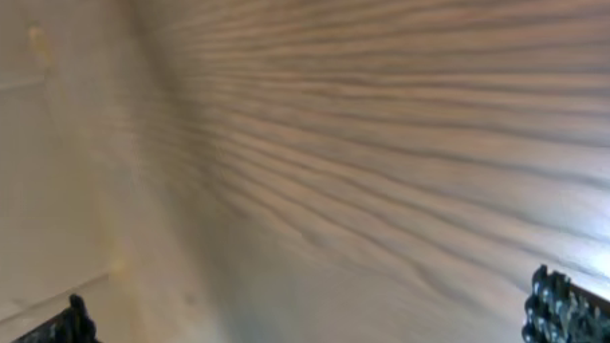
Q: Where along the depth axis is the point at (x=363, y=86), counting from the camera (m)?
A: 0.177m
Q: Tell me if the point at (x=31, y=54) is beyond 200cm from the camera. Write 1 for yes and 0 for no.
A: 0
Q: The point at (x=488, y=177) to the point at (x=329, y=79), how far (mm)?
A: 81mm
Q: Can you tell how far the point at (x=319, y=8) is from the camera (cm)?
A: 18.2cm
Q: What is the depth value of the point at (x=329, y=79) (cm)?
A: 19.2cm
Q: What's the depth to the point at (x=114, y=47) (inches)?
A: 16.8in
